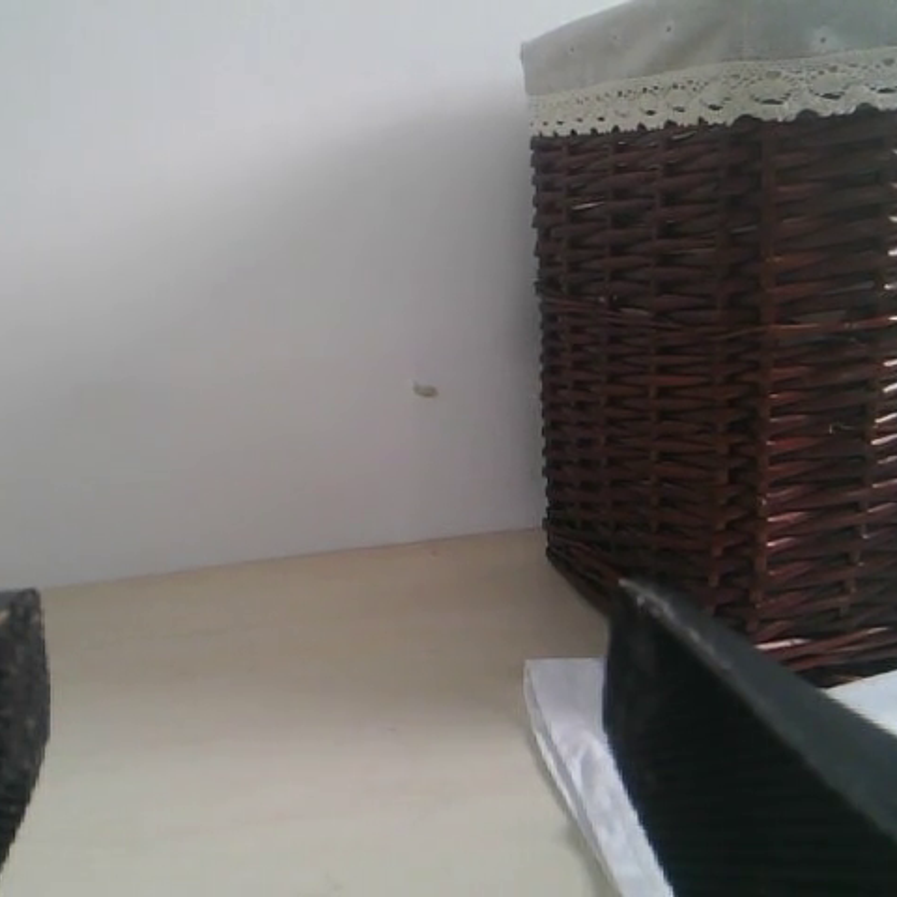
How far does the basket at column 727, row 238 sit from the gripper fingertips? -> 37.8 cm
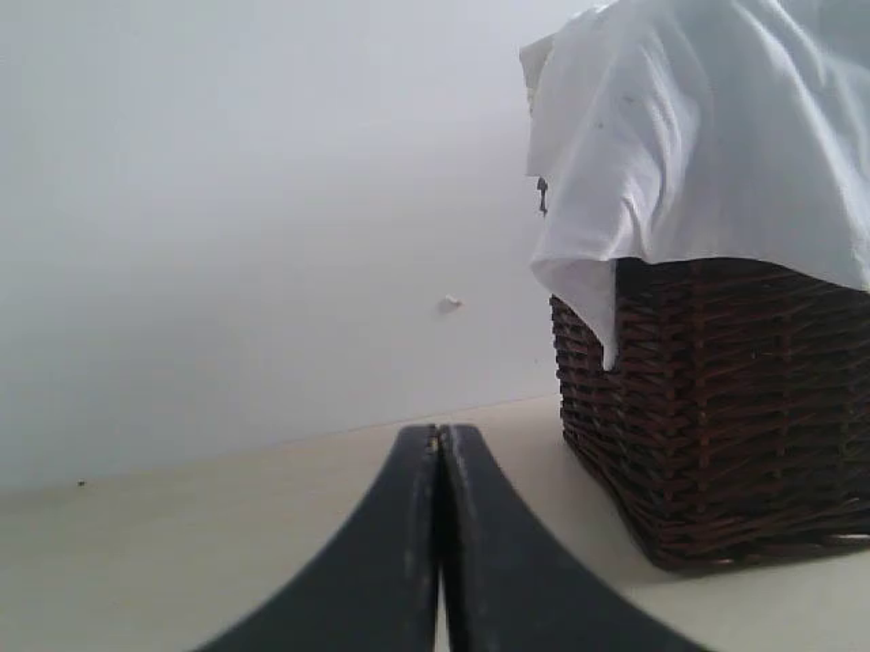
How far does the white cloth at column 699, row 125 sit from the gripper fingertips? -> 29.1 cm
